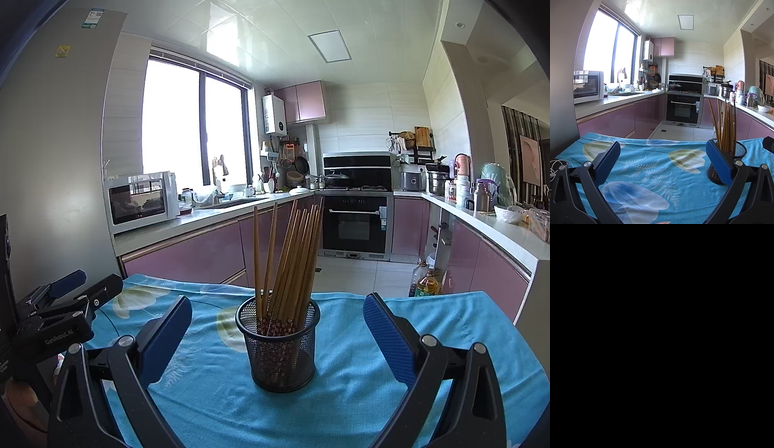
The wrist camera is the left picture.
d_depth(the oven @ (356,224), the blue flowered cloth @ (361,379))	206 cm
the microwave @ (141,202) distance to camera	84 cm
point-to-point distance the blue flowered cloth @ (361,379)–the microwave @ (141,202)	103 cm
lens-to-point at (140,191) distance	82 cm
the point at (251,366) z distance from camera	22 cm
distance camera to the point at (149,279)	52 cm
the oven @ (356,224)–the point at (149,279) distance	217 cm
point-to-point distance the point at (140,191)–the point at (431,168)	223 cm
